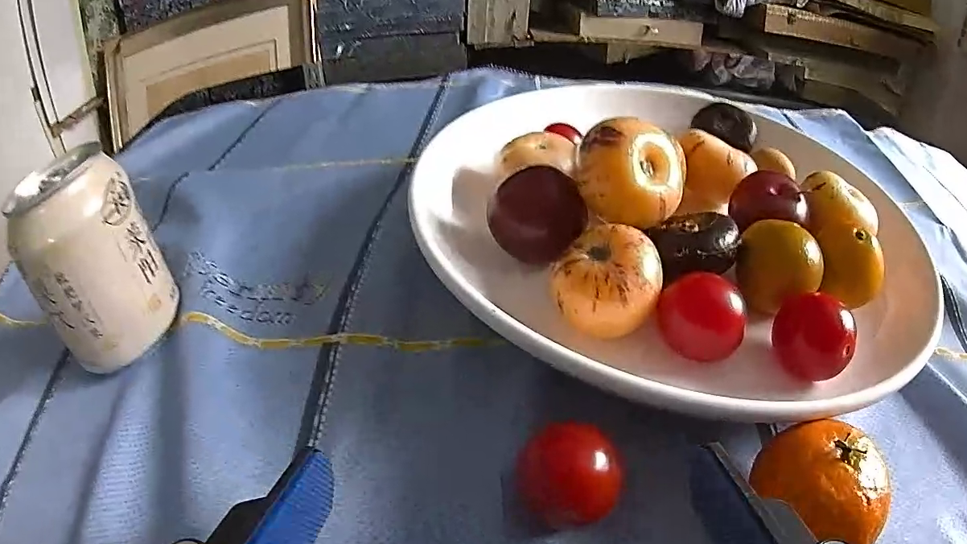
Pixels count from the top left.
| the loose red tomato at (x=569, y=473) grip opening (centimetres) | 2.9 |
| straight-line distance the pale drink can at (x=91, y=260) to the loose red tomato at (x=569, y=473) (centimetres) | 18.5 |
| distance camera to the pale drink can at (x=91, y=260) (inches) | 5.3 |
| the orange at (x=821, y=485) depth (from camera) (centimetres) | 10.3 |
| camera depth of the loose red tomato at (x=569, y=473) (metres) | 0.121 |
